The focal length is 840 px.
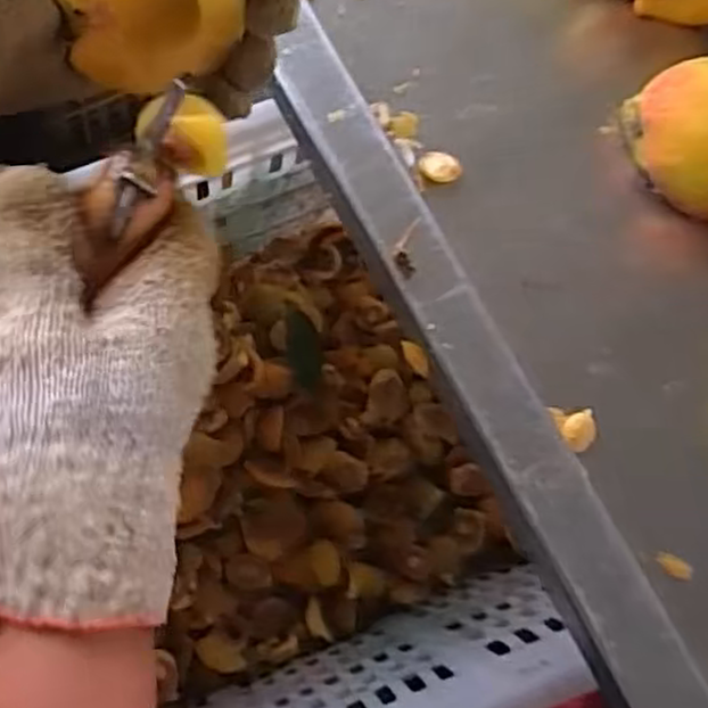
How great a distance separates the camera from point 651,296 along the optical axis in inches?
15.60

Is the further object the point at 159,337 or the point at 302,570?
the point at 302,570

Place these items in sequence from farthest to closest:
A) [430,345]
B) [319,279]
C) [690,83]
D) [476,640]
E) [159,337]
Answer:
[319,279] → [476,640] → [690,83] → [430,345] → [159,337]

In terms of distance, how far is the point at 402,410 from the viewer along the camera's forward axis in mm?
727

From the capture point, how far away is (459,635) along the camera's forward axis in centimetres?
57.0

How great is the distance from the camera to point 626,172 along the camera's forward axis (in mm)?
407

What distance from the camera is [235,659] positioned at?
0.666m

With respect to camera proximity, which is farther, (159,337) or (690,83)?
(690,83)

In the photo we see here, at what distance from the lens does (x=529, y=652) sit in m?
0.504

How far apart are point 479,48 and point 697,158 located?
0.102 metres

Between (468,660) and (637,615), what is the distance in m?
0.232

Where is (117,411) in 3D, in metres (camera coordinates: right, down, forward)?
(-0.059, 0.014, 0.203)

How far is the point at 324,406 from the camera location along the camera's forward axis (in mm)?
669

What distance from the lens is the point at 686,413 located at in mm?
387

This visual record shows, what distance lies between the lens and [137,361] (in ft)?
0.686

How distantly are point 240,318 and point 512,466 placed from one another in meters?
0.366

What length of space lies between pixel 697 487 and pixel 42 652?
280 millimetres

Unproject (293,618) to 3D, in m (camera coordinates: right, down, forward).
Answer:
(-0.054, 0.209, 0.691)

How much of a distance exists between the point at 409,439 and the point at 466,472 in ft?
0.198

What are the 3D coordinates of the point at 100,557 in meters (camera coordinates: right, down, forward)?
(-0.061, 0.048, 0.195)

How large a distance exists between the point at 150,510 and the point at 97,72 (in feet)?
0.438

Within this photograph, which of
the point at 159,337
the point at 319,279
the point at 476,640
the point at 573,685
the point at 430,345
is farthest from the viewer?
the point at 319,279

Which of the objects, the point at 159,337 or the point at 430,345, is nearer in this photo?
the point at 159,337
